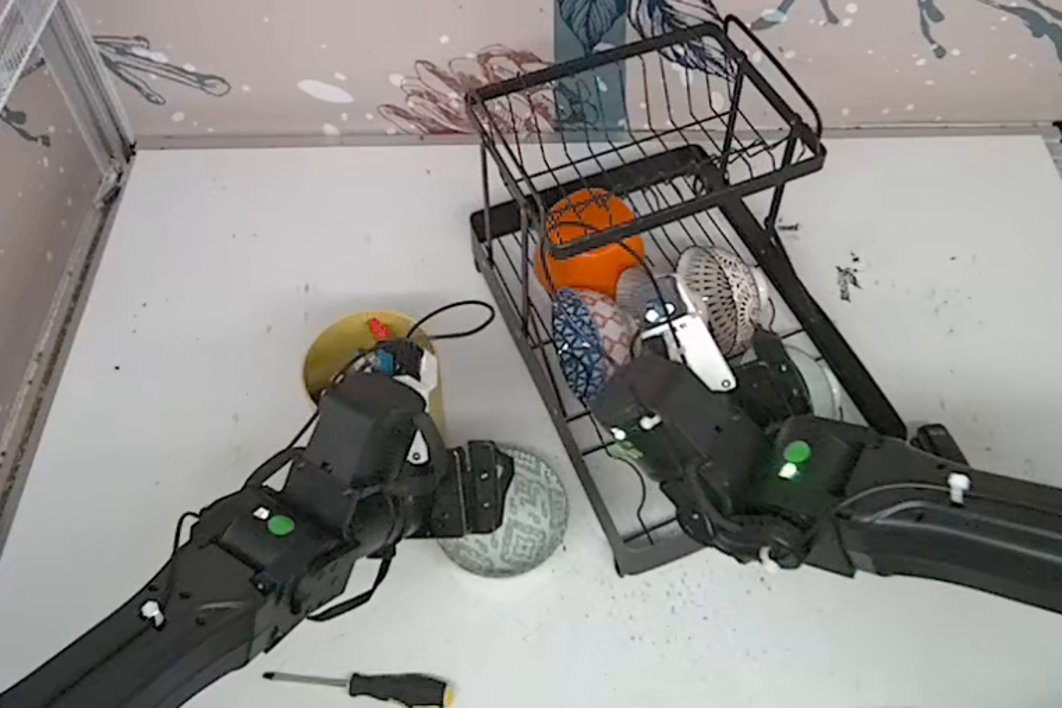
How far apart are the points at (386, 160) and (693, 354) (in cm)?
65.3
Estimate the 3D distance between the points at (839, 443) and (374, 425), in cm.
28.1
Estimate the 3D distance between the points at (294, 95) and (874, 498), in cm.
89.8
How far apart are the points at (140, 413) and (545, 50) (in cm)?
59.1
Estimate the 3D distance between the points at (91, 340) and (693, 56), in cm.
74.3
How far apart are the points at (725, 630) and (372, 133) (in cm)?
71.7
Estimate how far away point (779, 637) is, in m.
0.86
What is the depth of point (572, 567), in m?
0.90
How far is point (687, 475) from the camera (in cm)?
60.4
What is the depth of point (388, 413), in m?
0.64
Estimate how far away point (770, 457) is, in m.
0.61
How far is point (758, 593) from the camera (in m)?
0.88
